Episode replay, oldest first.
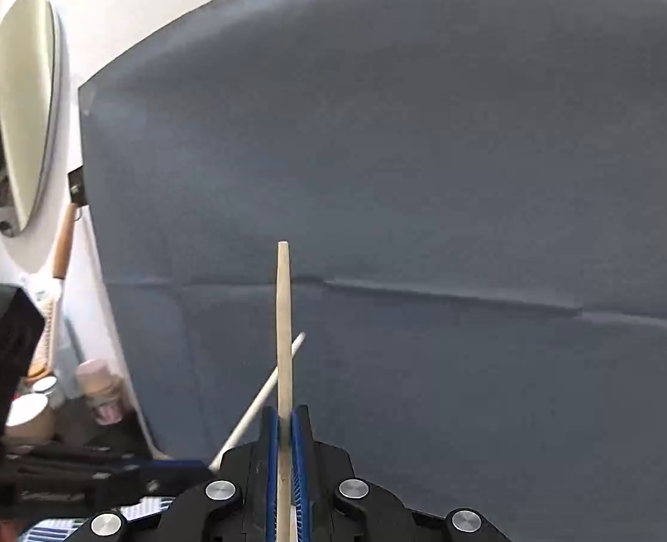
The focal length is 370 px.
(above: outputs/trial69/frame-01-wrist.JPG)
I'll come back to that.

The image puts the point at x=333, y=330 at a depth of three hundred twenty-two millimetres.
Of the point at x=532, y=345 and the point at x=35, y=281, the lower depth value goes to the point at x=532, y=345.
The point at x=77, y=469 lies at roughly one hundred twelve millimetres from the camera.
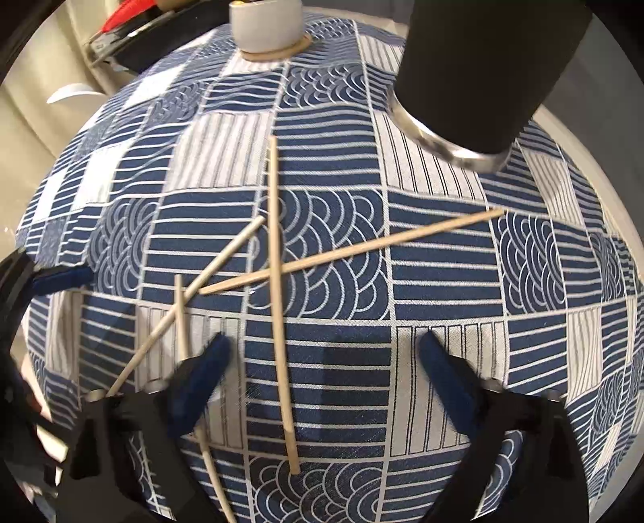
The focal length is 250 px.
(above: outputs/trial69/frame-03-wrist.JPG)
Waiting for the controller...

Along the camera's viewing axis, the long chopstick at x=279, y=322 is one hundred seventeen millimetres out.
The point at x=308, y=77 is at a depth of one hundred seventy-two millimetres.
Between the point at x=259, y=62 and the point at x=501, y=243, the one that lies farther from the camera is the point at x=259, y=62.
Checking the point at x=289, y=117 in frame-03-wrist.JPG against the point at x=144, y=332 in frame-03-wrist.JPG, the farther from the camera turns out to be the point at x=289, y=117 in frame-03-wrist.JPG.
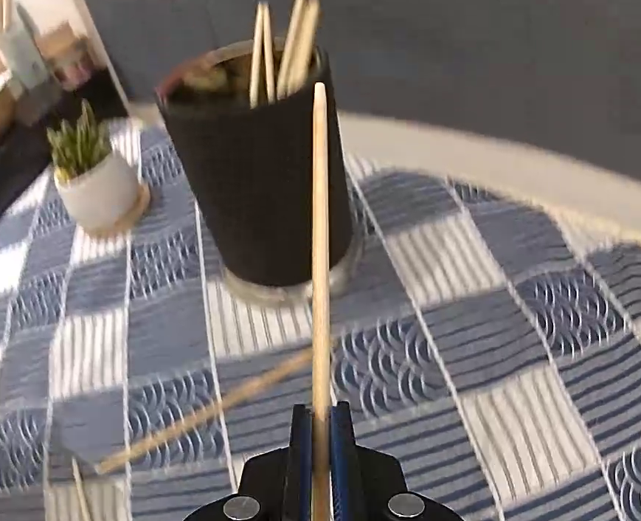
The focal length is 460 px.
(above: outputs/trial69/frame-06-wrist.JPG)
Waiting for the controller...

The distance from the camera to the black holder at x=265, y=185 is two hundred sixty-two millimetres.
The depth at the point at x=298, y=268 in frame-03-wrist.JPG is one hundred twenty-five millimetres.
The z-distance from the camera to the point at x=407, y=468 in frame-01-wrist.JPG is three hundred twenty-two millimetres.
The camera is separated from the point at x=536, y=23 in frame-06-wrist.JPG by three hundred twelve millimetres.
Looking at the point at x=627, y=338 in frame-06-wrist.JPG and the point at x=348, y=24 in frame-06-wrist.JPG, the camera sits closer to the point at x=627, y=338 in frame-06-wrist.JPG.
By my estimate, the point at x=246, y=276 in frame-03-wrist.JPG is one hundred twenty-four millimetres from the camera.
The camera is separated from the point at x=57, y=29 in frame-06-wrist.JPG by five hundred twenty-five millimetres.
